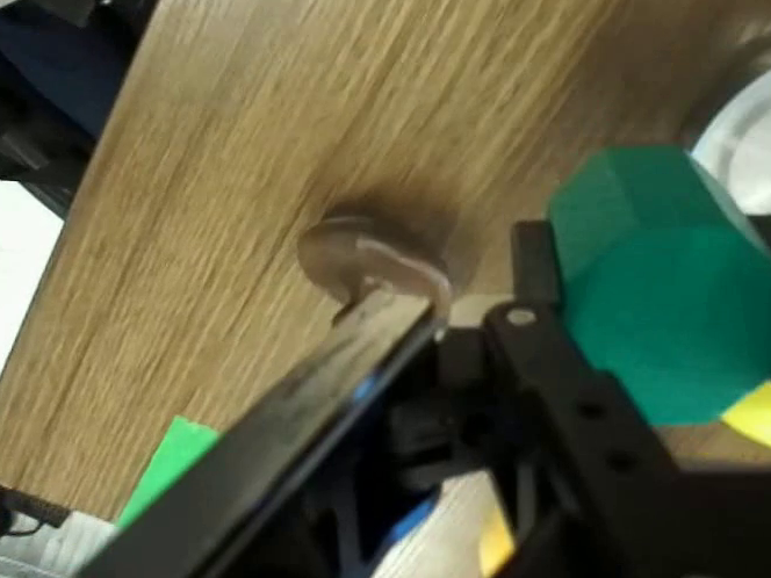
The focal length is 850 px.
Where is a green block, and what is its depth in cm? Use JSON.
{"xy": [676, 283], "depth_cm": 14.1}
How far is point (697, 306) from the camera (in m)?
0.143
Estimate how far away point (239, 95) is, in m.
0.243
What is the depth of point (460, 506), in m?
0.318
